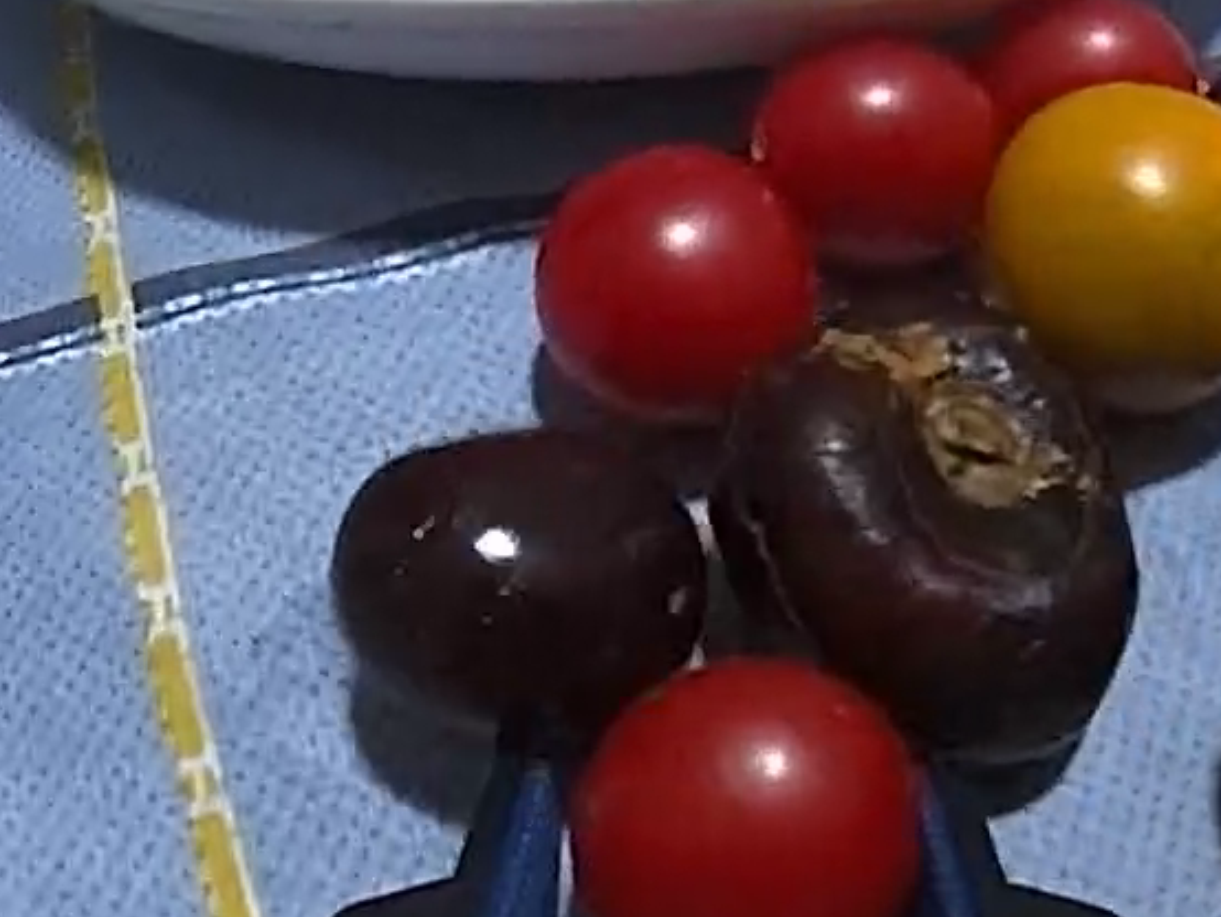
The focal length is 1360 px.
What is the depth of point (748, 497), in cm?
12.4
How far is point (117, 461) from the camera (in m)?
0.149
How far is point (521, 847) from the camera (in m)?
0.106
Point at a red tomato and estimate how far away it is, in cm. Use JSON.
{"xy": [746, 834], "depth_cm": 10.1}
